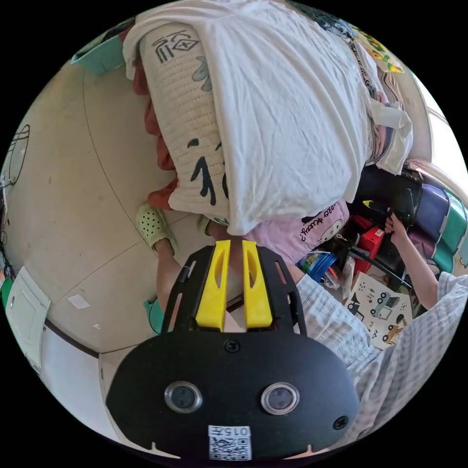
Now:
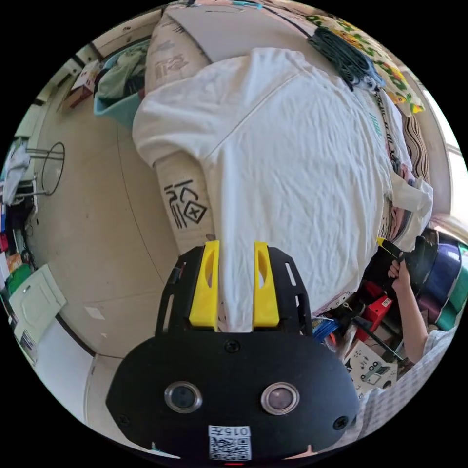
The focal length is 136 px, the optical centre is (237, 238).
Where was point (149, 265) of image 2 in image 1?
[120, 213]
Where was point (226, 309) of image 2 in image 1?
[226, 150]
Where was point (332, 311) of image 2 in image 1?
[326, 244]
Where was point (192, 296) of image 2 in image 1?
on the gripper
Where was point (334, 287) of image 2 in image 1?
[342, 169]
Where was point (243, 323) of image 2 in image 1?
[253, 188]
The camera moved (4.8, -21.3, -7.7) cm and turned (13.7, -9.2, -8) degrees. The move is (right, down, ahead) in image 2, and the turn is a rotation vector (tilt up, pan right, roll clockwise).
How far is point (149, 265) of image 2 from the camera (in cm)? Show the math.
Same point in image 1: (120, 213)
Lens distortion: too large to triangulate
Depth ≈ 68.7 cm
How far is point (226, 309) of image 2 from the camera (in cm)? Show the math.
Same point in image 1: (226, 150)
Lens distortion: too large to triangulate
Depth ≈ 25.3 cm
